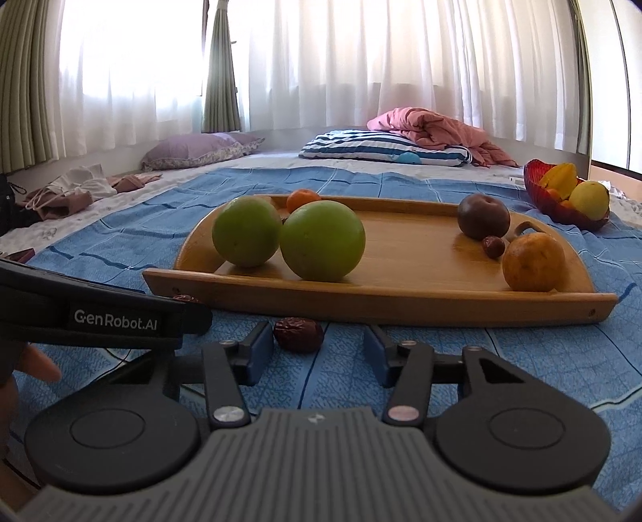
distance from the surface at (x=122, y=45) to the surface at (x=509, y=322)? About 1565 mm, straight-line.
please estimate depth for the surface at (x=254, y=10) It's roughly 1373 mm from the lens.
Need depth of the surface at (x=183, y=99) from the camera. The surface at (x=183, y=99) sits about 1389 mm away.
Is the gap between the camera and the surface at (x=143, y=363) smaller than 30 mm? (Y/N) N
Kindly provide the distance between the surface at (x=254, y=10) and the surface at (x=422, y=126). I get 1330 mm.
